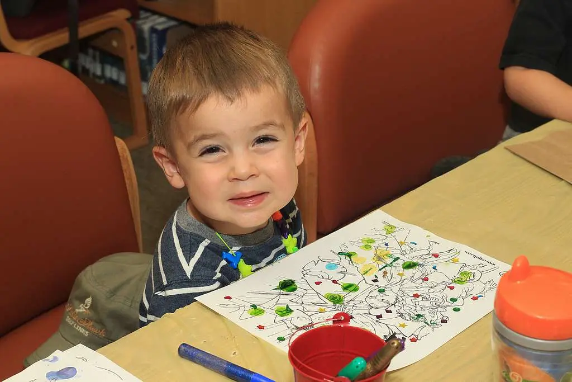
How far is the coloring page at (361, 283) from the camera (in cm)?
142.4
